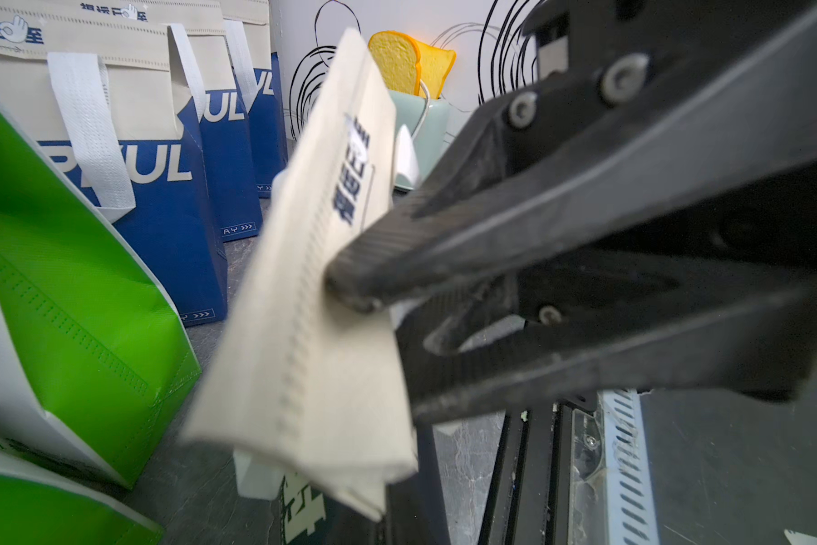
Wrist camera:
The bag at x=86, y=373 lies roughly 7.7 inches from the fingertips.
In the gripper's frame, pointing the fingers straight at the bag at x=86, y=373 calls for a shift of 6.9 inches to the left and 1.7 inches down.
